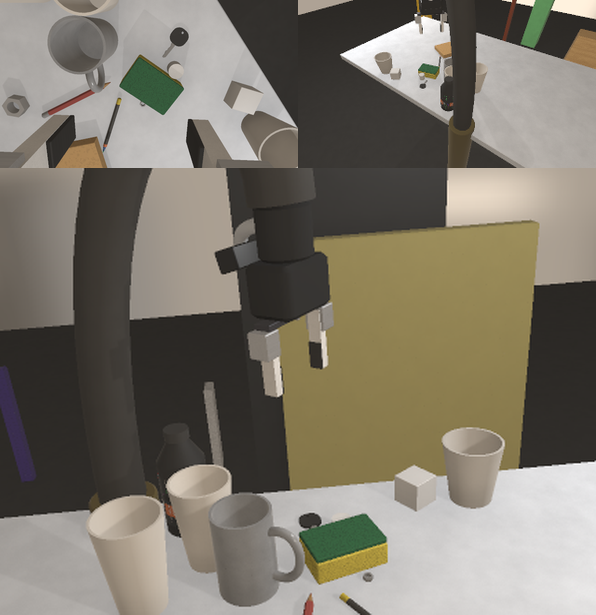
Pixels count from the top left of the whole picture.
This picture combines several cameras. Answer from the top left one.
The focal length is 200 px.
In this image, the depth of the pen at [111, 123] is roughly 14.0 inches.
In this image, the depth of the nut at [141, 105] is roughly 13.8 inches.
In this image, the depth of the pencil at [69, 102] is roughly 13.5 inches.
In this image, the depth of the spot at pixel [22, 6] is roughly 12.1 inches.
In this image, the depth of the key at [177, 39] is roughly 12.6 inches.
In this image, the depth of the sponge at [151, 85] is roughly 12.1 inches.
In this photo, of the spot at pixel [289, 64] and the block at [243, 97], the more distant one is the spot at pixel [289, 64].
